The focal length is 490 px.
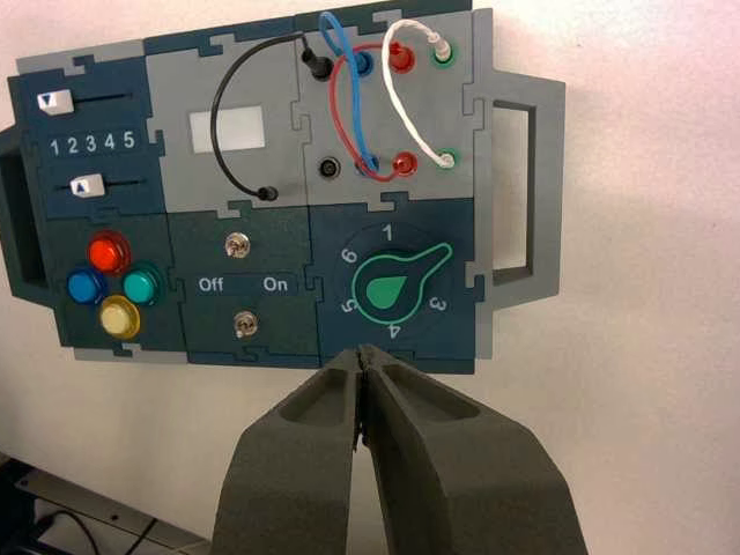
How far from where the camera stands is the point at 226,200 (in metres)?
0.31

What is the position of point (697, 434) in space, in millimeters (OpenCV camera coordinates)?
(242, 116, 383)

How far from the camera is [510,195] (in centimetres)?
36.1

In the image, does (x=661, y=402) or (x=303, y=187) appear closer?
(x=303, y=187)

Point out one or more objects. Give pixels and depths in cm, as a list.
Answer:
- white table [676, 380]: 37.6 cm
- long flat teal-and-grey plastic box [289, 127]: 29.3 cm

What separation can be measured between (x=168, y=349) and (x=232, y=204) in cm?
12.0

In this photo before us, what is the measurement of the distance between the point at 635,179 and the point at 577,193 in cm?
3.7

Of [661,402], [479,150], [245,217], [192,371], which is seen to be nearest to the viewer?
[479,150]

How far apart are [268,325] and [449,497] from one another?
0.880 feet

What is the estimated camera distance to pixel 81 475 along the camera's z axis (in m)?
0.50

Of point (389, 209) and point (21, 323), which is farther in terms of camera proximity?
point (21, 323)

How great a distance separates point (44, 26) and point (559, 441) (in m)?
0.55

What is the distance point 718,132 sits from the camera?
33.4 centimetres

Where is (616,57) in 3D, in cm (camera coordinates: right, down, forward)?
(16.1, -14.5, 33.3)

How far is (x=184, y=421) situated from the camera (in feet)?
1.51

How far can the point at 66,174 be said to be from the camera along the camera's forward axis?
1.068ft

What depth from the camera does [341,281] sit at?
1.020 feet

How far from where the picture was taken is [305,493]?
0.228 feet
